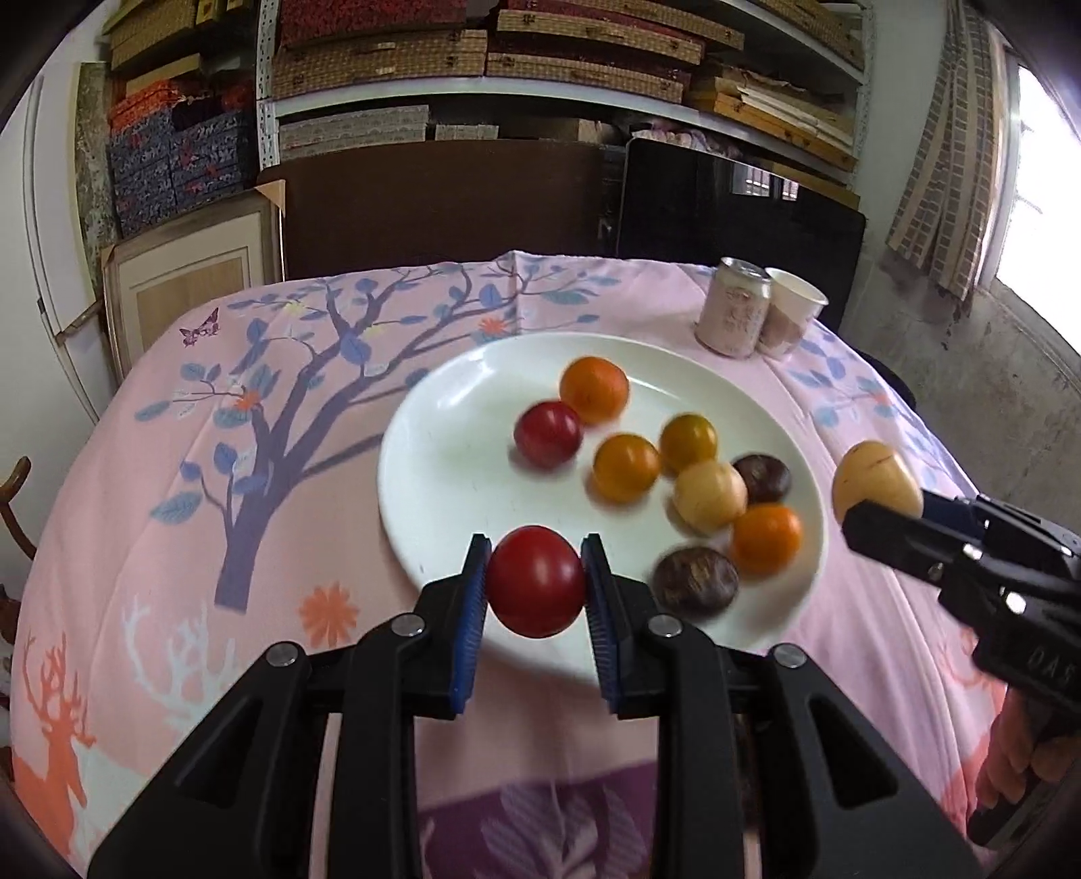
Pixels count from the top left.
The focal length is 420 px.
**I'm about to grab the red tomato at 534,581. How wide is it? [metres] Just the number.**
0.029

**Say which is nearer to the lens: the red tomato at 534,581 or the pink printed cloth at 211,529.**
red tomato

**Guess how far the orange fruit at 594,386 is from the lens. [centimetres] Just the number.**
25.3

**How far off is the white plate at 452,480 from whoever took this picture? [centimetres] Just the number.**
23.0

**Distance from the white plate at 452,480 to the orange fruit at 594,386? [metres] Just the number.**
0.103

